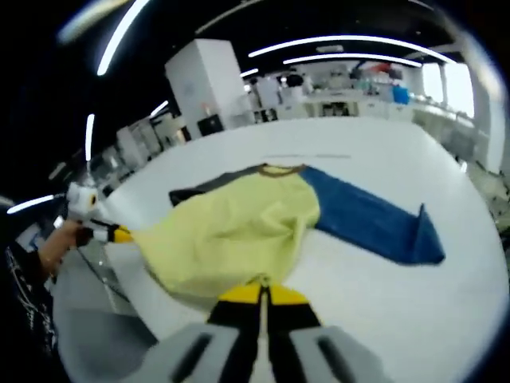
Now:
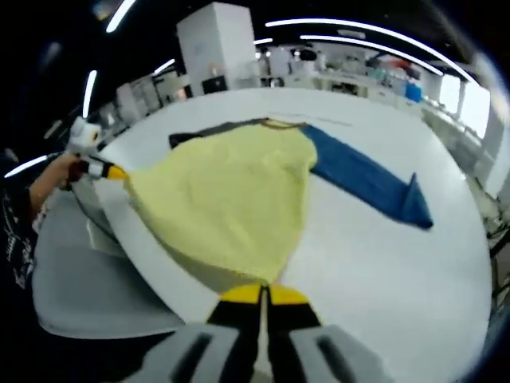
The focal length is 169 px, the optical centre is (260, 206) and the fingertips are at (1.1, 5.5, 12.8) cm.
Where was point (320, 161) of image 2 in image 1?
[323, 211]
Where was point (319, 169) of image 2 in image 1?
[322, 222]
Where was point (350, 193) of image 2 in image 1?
[356, 244]
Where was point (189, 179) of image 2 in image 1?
[193, 239]
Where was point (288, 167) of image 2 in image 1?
[290, 221]
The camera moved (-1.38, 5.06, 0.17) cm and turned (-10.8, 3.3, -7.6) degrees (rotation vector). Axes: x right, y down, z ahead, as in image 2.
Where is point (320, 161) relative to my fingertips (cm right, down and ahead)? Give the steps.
Match in image 1: (323, 211)
Lens distortion: too large to triangulate
Depth ≈ 28.8 cm
Right of the camera ≈ 11.1 cm
Down from the camera ≈ -8.3 cm
From the fingertips = (right, down, depth) - fingertips = (11.1, -8.3, 28.8) - (1.1, 5.5, 12.8) = (10.0, -13.8, 16.0) cm
Would the fingertips close on that exact spot? no
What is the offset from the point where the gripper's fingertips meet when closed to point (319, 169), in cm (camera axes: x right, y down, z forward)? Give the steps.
Match in image 1: (322, 222)
Lens distortion: too large to triangulate
Depth ≈ 27.2 cm
Right of the camera ≈ 10.1 cm
Down from the camera ≈ -6.4 cm
From the fingertips = (right, down, depth) - fingertips = (10.1, -6.4, 27.2) - (1.1, 5.5, 12.8) = (9.0, -11.9, 14.4) cm
Would the fingertips close on that exact spot? no
